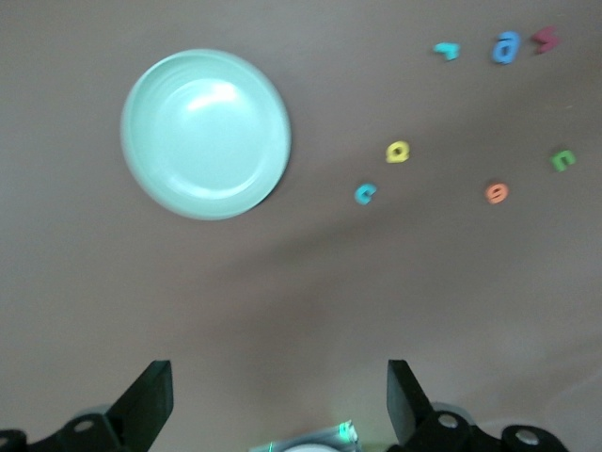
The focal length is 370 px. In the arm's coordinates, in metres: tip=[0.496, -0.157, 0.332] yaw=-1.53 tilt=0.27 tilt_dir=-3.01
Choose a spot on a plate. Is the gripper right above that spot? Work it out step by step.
Plate: pixel (205, 126)
Spot straight below the gripper: (289, 187)
Gap right in the image ≈ -0.102 m
Gap up in the image ≈ 0.080 m
Image right, in the arm's axes = (cos(yaw), sin(yaw)) = (cos(-1.53), sin(-1.53)) = (0.041, -0.999)
Image up, in the arm's axes = (-sin(yaw), cos(yaw)) = (0.999, 0.041)
Move = gap right × image right + gap up × image up = -0.102 × (0.041, -0.999) + 0.080 × (0.999, 0.041) = (0.076, 0.105) m
Target = tip + move = (0.496, -0.157) + (0.076, 0.105) = (0.572, -0.052) m
Distance to move = √(0.076² + 0.105²) = 0.130 m
Lined up (within 0.02 m)? 0.130 ≥ 0.02, so no
